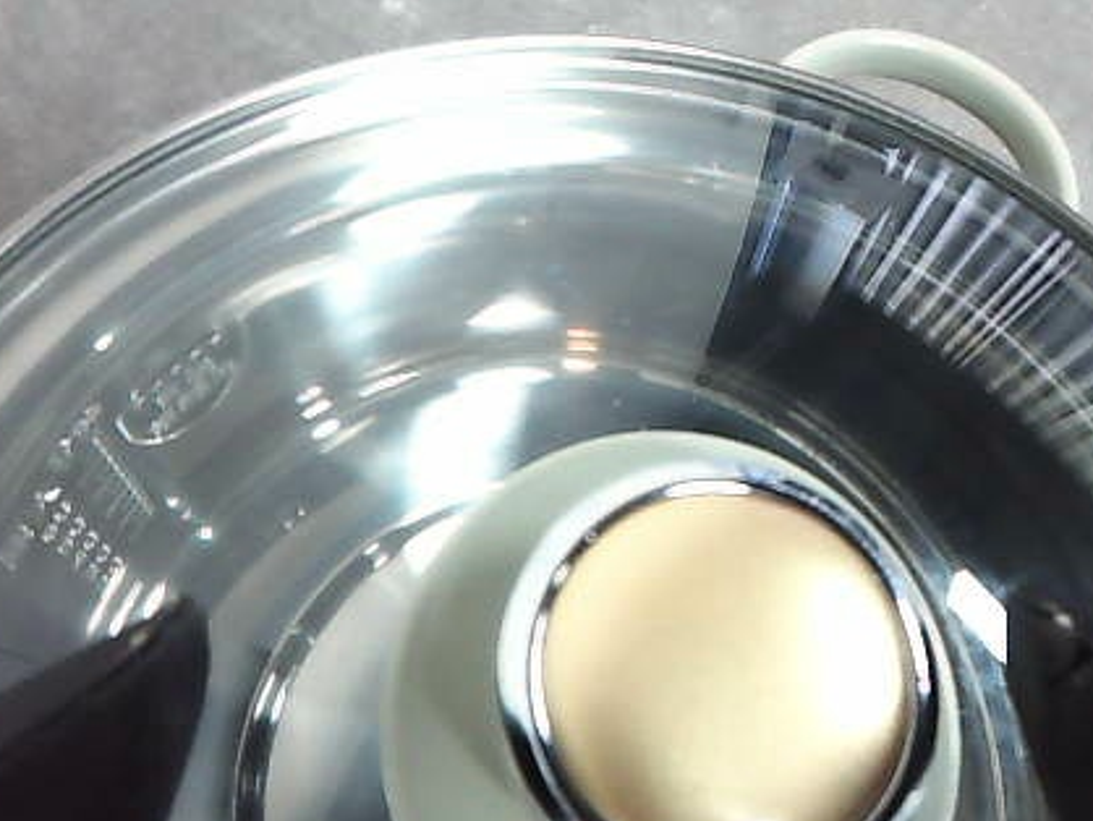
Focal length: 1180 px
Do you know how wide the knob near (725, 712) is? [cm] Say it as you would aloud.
four centimetres

